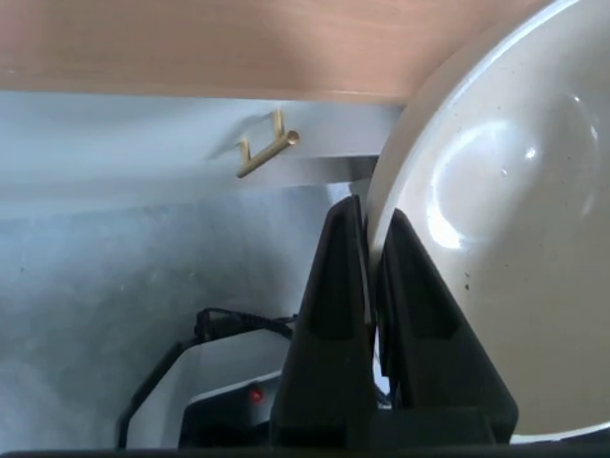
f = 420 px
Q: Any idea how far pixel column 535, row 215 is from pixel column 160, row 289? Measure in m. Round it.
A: 0.88m
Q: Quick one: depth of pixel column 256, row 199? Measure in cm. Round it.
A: 100cm
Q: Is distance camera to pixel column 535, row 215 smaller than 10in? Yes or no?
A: yes
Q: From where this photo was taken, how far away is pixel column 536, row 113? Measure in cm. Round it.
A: 14cm
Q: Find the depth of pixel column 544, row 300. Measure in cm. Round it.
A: 16cm
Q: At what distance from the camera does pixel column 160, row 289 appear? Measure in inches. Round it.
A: 37in
